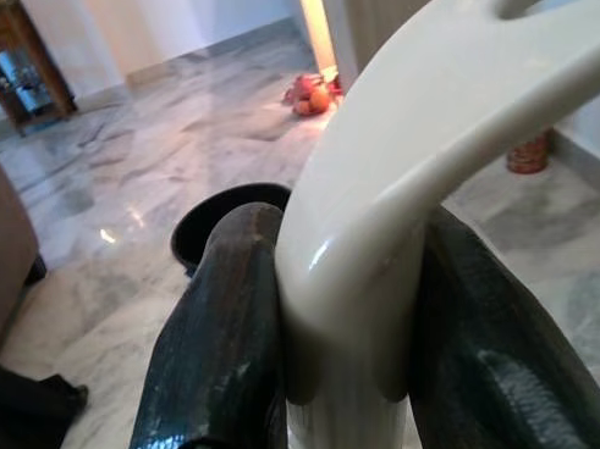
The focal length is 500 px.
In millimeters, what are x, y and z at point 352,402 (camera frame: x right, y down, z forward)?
(8, 26, 74)

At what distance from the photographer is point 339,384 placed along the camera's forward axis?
2.79 inches

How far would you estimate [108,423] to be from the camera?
1.02 metres

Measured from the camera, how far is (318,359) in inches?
2.66

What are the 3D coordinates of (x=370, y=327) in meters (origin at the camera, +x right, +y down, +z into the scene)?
(0.009, 0.013, 0.063)

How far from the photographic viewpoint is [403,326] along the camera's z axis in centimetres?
6.7

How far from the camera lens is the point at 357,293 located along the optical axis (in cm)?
6.0

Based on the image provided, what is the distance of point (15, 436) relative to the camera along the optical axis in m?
0.94

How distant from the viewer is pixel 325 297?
0.06 meters

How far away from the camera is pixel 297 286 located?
0.06 m

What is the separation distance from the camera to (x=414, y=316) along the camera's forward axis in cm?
6.7

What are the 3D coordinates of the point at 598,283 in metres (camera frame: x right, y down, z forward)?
(0.577, 0.115, 0.982)
